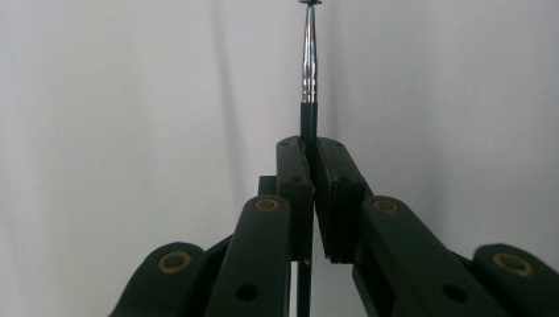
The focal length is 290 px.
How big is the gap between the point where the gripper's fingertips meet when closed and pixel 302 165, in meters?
0.02

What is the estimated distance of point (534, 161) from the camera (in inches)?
6.35

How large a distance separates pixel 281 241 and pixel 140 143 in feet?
0.44

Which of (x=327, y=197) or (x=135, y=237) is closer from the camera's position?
(x=327, y=197)

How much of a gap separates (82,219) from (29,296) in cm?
6.2

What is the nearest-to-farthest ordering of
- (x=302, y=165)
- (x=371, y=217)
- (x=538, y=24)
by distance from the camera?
(x=371, y=217), (x=302, y=165), (x=538, y=24)

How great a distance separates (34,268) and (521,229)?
295 millimetres

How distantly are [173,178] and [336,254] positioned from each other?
0.381 ft

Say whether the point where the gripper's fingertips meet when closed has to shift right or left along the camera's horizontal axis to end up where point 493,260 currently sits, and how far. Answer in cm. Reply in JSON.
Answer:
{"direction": "right", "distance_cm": 3.4}

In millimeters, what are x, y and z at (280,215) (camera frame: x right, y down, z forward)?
(0, 14, 71)

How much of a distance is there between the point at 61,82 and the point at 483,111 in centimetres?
24.1

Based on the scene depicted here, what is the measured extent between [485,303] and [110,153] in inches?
7.17

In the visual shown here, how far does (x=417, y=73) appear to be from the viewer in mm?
158

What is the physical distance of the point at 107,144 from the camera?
16.7cm

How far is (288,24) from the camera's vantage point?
0.16 m

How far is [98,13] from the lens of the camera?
159 millimetres

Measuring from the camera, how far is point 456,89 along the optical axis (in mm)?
158

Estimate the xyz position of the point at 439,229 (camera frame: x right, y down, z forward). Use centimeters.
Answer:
(9.4, 4.1, 16.8)

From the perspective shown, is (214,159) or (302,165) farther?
(214,159)

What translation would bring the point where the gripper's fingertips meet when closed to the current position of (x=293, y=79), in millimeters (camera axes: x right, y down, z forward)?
(-2, -46, 48)

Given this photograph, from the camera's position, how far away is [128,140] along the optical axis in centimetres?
16.6

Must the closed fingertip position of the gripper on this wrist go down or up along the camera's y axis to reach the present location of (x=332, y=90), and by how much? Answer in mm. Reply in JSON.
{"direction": "up", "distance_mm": 40}

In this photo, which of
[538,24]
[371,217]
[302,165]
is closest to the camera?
[371,217]

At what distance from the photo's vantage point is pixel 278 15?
6.16 inches

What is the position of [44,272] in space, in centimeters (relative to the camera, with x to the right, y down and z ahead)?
(-14.6, 7.1, 17.7)

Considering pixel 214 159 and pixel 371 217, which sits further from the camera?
pixel 214 159

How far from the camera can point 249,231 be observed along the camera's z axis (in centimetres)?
6.5
